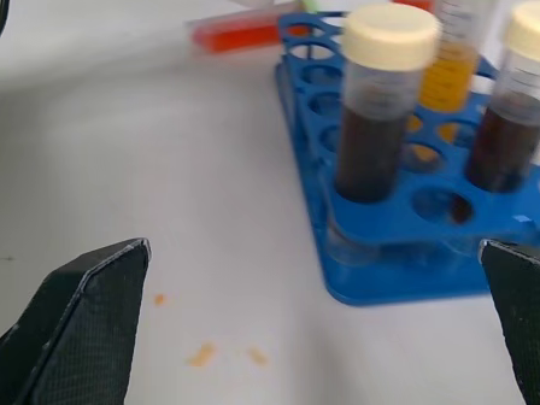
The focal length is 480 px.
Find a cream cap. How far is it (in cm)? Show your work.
Pixel: (387, 37)
Endpoints: (342, 37), (438, 37)
Size in the image = 438 − 342 = 96 px
True size ≈ 3.2 cm
Distance = focal length × true size / size in the image = 480 × 3.2 / 96 = 16.0 cm
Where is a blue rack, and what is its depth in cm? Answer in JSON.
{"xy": [387, 264], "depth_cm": 22.8}
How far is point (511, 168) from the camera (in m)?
0.200
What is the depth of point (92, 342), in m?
0.071
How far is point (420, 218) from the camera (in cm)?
19.7
